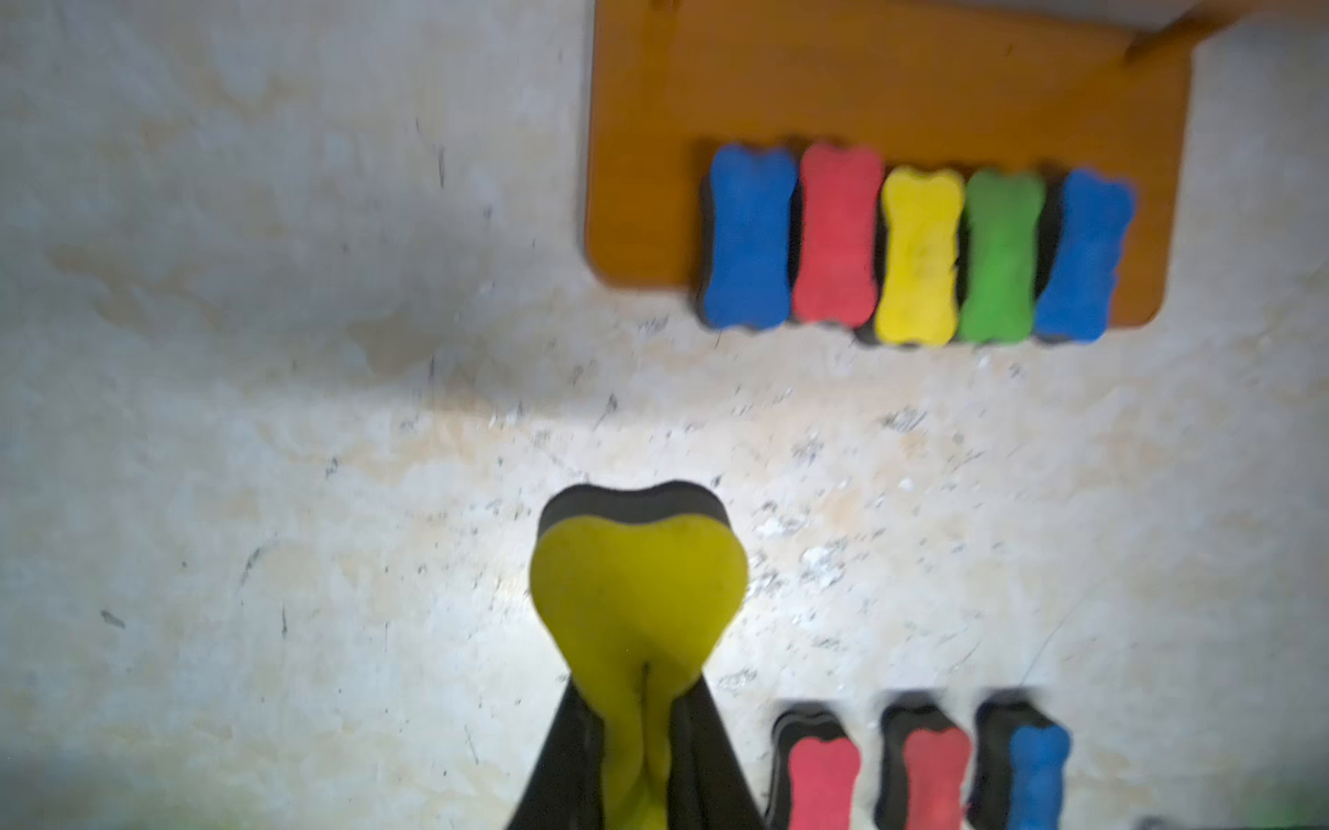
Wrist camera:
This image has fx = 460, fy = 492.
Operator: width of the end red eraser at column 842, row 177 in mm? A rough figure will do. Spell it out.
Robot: Thirty-two millimetres.
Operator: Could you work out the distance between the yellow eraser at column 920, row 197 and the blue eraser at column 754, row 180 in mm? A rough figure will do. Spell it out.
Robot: Seventy-four millimetres.
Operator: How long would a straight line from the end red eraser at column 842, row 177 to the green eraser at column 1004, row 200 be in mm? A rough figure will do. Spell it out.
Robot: Seventy-four millimetres.
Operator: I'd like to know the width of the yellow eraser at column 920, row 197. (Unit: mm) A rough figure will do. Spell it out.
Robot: Thirty-two millimetres.
